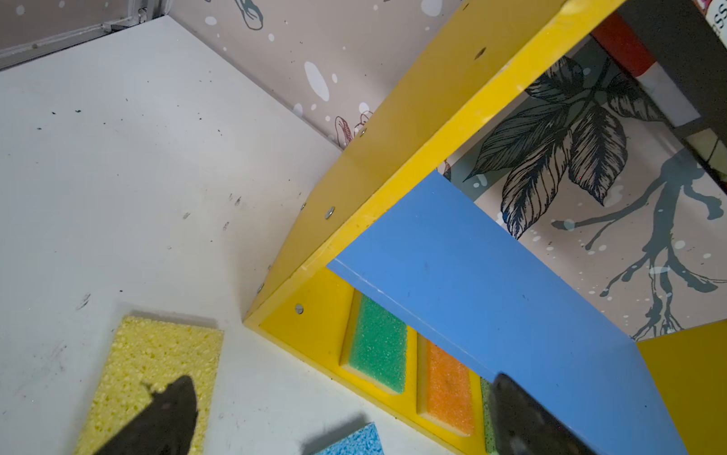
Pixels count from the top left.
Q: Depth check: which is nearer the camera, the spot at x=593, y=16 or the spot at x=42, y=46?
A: spot at x=593, y=16
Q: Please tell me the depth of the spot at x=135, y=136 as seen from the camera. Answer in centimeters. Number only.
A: 30.3
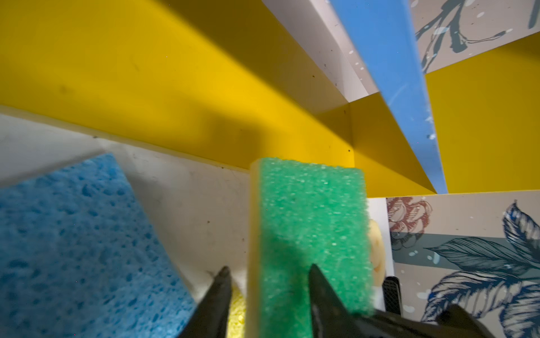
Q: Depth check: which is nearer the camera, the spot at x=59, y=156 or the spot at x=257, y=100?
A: spot at x=59, y=156
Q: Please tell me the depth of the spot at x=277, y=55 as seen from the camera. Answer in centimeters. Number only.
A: 24.0
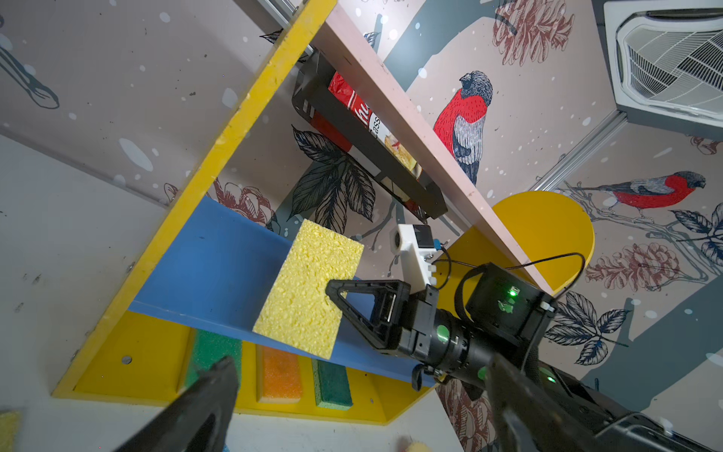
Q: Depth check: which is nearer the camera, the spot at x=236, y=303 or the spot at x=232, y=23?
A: spot at x=236, y=303
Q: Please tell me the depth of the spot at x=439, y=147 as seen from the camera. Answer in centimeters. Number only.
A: 22.0
